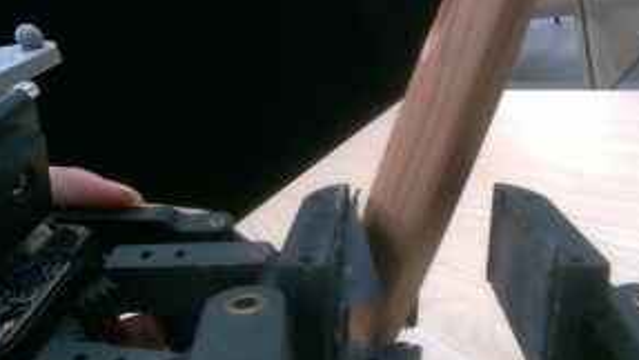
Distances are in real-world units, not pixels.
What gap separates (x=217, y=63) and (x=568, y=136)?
0.880 m

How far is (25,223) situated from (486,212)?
1.174ft

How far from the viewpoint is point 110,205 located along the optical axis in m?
0.167

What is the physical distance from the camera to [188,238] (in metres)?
0.159

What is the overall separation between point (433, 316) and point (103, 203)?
253 mm

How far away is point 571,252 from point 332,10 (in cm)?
129.6

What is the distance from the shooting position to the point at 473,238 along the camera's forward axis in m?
0.397

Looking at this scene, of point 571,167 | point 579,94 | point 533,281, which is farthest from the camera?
point 579,94

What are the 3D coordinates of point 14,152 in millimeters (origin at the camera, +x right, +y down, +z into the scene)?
(-84, -8, 145)

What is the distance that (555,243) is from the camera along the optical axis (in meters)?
0.073

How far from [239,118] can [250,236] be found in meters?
0.702

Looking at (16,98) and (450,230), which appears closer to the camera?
(16,98)

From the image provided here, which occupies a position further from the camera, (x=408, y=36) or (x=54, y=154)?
(x=408, y=36)

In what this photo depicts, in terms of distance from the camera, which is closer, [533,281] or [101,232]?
[533,281]

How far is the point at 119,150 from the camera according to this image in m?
1.090

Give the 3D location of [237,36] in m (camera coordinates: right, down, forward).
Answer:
(-0.189, -0.337, 1.175)

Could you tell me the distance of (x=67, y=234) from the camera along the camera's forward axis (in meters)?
0.156

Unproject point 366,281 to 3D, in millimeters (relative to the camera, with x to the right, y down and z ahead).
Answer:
(11, 23, 107)

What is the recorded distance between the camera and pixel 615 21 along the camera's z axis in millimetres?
1249

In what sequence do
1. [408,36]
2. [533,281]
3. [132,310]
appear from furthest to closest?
[408,36]
[132,310]
[533,281]

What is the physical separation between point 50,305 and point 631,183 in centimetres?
40.3

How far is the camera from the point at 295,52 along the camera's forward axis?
1.254m

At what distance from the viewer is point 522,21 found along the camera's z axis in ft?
0.265
